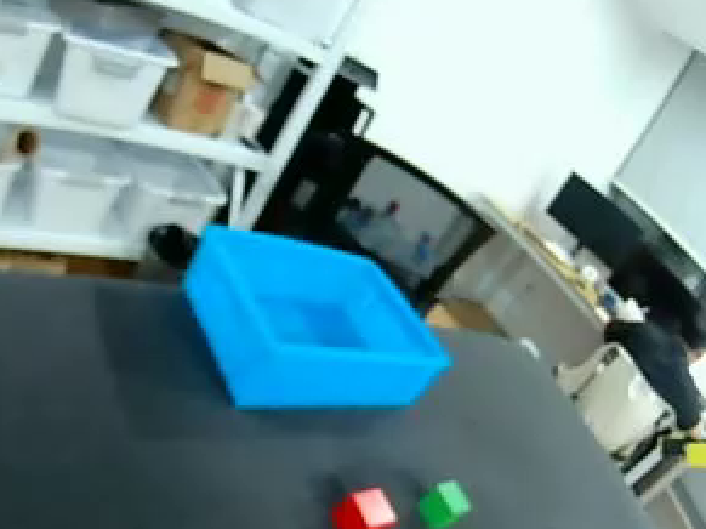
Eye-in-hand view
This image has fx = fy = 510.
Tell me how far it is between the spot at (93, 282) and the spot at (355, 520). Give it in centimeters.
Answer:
About 29.9 centimeters apart.
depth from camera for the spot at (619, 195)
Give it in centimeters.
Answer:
Maybe 347.4 centimeters.
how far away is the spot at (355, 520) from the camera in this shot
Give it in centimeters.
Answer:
Maybe 33.2 centimeters.
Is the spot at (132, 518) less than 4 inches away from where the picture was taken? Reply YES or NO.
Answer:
NO.
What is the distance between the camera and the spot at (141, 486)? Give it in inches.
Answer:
Looks like 10.7 inches.
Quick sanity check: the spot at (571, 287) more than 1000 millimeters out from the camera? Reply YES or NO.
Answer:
YES.
